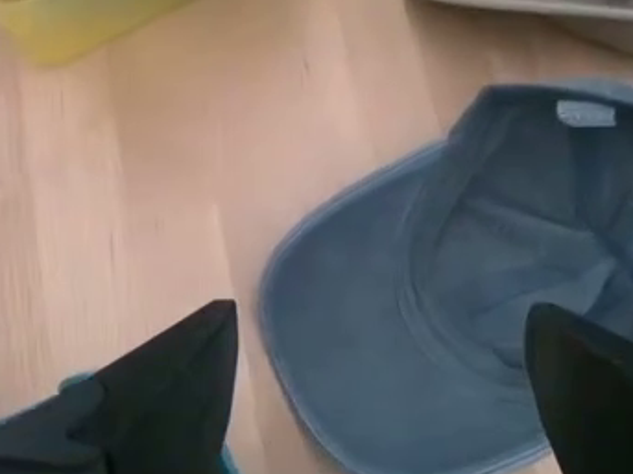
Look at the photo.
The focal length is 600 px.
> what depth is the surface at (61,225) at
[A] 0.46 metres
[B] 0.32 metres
[B]
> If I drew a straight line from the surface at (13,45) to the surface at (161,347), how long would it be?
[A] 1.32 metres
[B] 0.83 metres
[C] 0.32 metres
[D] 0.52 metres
[C]
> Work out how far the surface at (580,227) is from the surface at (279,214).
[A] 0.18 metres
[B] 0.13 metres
[A]
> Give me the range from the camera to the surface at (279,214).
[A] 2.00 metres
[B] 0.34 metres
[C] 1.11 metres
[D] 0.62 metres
[B]
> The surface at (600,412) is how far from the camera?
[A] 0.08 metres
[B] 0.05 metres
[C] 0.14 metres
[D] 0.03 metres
[A]
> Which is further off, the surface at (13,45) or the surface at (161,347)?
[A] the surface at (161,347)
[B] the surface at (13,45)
[B]
